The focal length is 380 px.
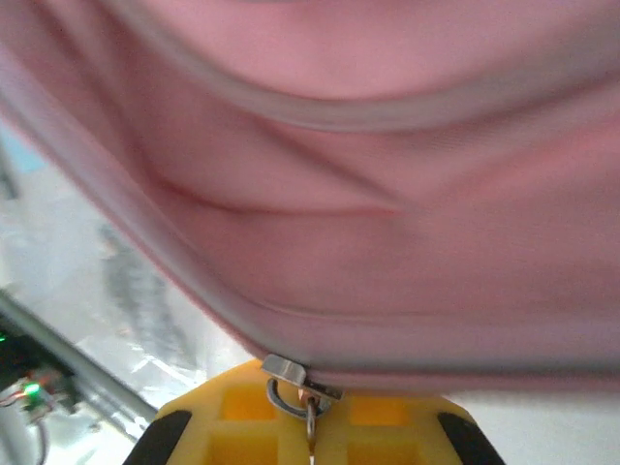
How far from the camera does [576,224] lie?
3.96 inches

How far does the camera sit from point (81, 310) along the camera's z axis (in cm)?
30.9

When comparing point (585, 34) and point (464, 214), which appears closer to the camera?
point (585, 34)

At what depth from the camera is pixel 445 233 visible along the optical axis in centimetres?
11.2

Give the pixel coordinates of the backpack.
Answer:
(387, 145)

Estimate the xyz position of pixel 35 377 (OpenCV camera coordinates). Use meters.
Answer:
(-0.299, 0.161, 0.414)

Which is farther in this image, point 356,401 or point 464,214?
point 464,214

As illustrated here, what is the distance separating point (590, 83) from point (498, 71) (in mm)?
21

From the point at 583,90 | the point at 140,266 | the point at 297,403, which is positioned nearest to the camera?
the point at 297,403

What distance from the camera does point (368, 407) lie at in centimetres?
7.2

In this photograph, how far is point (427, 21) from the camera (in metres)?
0.098

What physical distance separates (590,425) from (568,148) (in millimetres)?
96

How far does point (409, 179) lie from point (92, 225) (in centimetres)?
21.5

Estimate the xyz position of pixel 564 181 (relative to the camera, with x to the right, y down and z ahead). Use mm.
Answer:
(69, -13, 100)

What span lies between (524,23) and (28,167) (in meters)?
0.297

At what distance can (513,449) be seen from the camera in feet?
0.481

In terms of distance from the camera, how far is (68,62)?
5.60 inches

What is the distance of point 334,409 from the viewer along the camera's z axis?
6.7 cm
